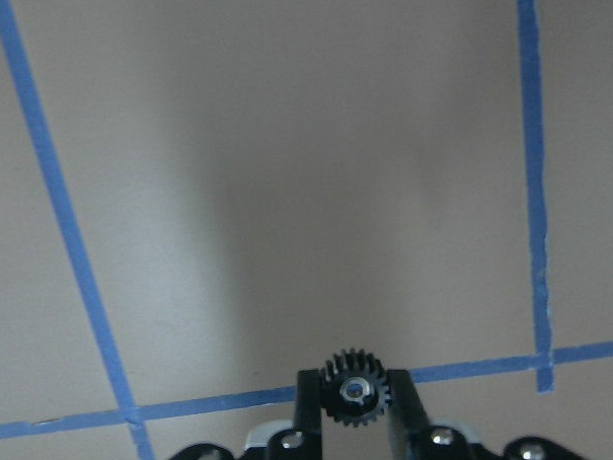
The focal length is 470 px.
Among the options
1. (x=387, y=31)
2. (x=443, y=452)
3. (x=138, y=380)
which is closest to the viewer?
(x=443, y=452)

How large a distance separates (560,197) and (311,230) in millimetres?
131

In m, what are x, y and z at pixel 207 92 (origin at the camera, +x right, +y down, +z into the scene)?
(-0.049, -0.068, 0.232)

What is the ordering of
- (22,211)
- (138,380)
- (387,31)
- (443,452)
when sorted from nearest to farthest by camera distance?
1. (443,452)
2. (387,31)
3. (22,211)
4. (138,380)

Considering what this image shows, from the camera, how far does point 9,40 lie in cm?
22.8

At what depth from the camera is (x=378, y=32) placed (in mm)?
224

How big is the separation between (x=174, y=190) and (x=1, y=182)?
90 mm

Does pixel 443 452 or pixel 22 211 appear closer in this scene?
pixel 443 452

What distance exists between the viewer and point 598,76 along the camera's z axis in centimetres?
22.7

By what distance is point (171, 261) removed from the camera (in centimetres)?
25.5

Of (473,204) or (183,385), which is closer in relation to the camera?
(473,204)

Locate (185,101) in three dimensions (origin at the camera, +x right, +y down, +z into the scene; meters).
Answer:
(-0.060, -0.063, 0.234)

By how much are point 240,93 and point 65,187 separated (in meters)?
0.10

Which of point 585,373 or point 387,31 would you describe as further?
point 585,373

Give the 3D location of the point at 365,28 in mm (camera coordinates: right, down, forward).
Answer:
(28, -96, 223)

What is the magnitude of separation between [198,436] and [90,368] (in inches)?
2.92

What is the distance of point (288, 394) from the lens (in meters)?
0.27

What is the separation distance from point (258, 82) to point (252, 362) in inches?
6.01

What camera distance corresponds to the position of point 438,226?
9.71 inches

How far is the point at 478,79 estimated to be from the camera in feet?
0.75

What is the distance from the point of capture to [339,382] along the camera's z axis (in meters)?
0.15

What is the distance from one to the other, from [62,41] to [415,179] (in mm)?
186

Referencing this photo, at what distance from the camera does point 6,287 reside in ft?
0.85
